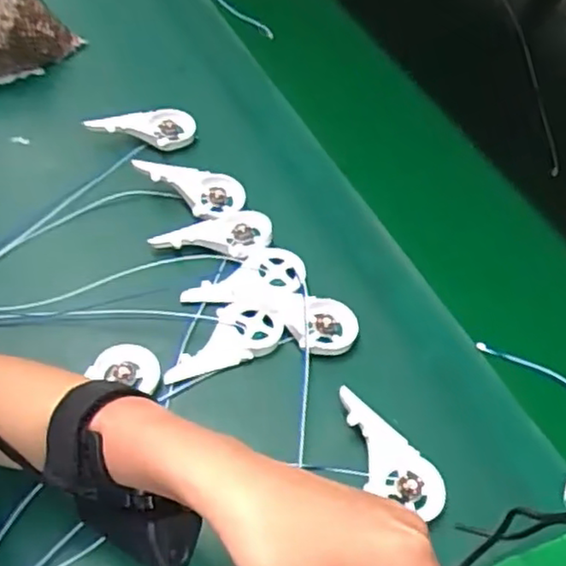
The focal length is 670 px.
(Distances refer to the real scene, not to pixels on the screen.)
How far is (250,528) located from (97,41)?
2.004ft

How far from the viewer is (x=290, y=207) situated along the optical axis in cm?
60.4

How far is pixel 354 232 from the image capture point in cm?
56.0

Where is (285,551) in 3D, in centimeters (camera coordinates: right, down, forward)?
(0.1, 10.1, 24.7)

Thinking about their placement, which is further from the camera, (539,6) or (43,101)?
(539,6)

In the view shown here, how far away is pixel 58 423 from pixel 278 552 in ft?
0.407

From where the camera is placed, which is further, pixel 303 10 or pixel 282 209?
pixel 303 10

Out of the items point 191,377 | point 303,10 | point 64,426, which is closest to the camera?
point 64,426

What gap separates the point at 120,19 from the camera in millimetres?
737

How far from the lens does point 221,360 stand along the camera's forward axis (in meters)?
0.469

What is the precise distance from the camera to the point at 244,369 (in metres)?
0.474

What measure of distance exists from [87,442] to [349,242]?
319mm

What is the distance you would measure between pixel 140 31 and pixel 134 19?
0.96 inches

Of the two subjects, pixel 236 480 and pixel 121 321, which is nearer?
pixel 236 480

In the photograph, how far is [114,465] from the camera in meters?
0.298

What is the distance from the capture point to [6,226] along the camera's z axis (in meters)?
0.559

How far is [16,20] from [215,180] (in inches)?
10.52

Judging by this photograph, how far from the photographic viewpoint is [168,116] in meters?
0.619

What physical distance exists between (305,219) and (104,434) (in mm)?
335

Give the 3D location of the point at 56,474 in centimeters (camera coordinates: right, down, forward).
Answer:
(-10.6, 8.9, 30.1)

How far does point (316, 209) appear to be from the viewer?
58.4 centimetres

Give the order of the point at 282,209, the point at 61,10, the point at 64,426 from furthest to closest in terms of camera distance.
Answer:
the point at 61,10 > the point at 282,209 > the point at 64,426

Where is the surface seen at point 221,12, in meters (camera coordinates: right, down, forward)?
(-0.070, -0.301, 0.756)
